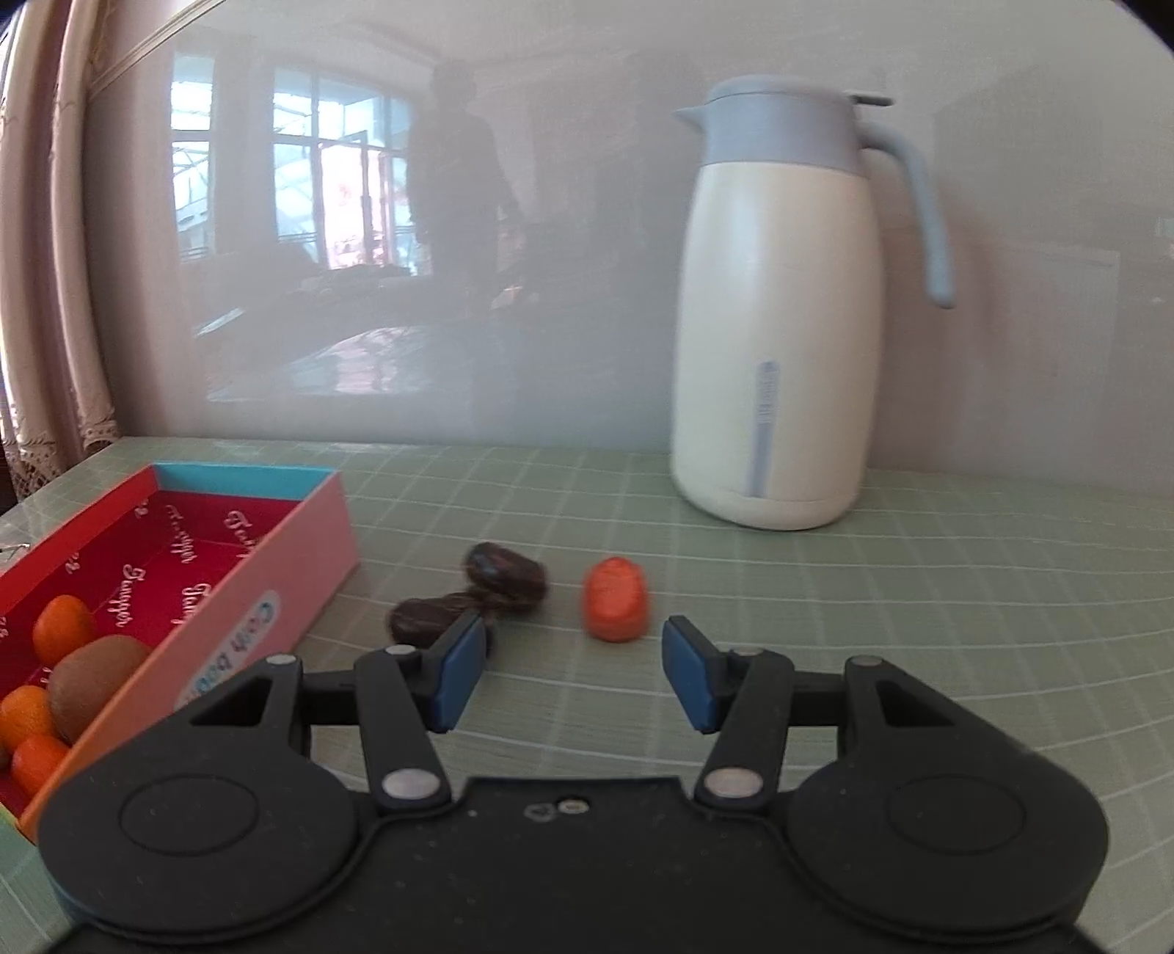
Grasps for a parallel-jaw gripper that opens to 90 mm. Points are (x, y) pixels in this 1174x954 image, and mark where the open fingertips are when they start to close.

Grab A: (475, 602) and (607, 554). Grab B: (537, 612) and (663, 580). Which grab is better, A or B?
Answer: B

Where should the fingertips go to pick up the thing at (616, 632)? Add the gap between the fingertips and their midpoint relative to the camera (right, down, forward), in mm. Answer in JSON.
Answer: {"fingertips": [[558, 613], [672, 613]], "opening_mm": 50, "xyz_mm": [17, 51, 239]}

